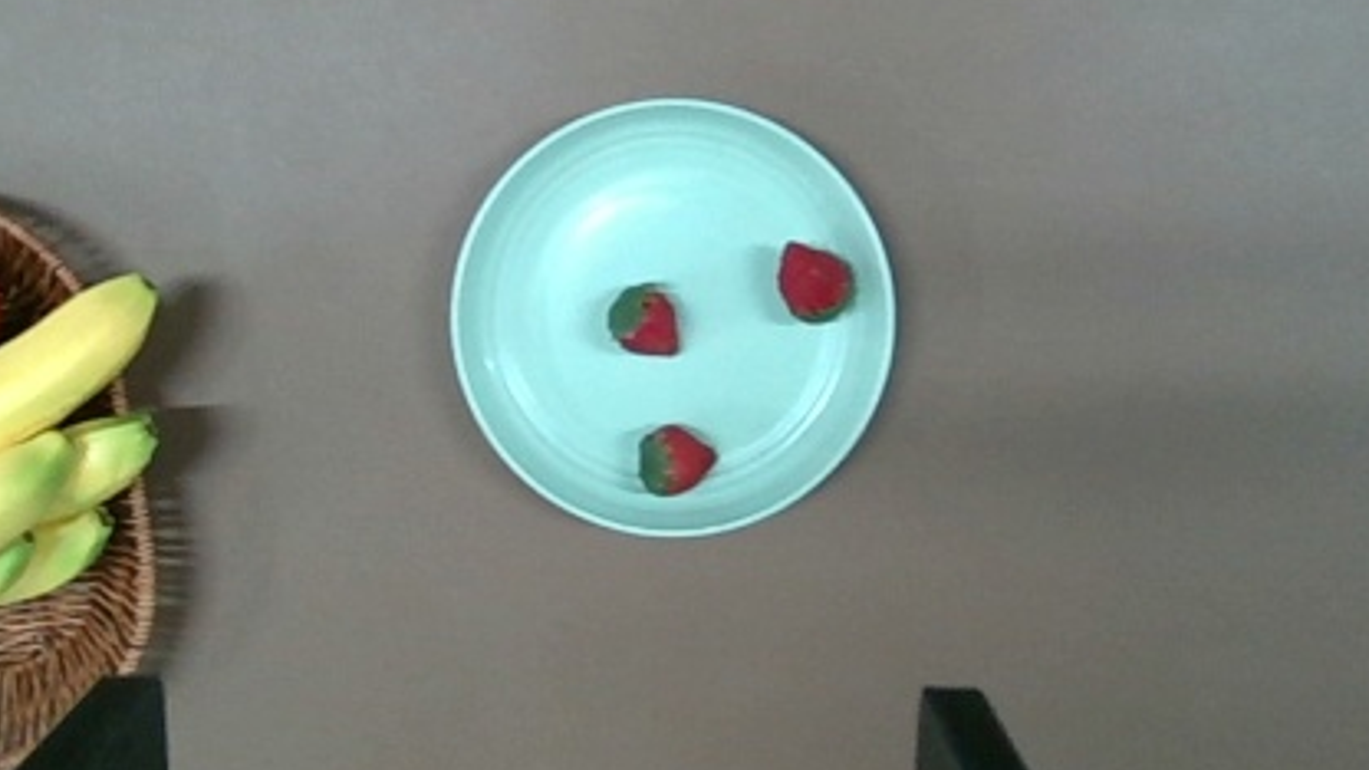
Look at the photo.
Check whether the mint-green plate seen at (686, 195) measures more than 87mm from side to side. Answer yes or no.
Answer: Yes.
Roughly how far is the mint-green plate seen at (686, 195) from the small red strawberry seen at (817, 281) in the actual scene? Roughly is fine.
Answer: The distance from the mint-green plate seen at (686, 195) to the small red strawberry seen at (817, 281) is 73mm.
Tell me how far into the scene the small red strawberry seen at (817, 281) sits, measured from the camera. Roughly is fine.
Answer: The small red strawberry seen at (817, 281) is at a depth of 564mm.
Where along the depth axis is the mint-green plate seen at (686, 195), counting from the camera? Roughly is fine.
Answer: The estimated depth of the mint-green plate seen at (686, 195) from the camera is 587mm.
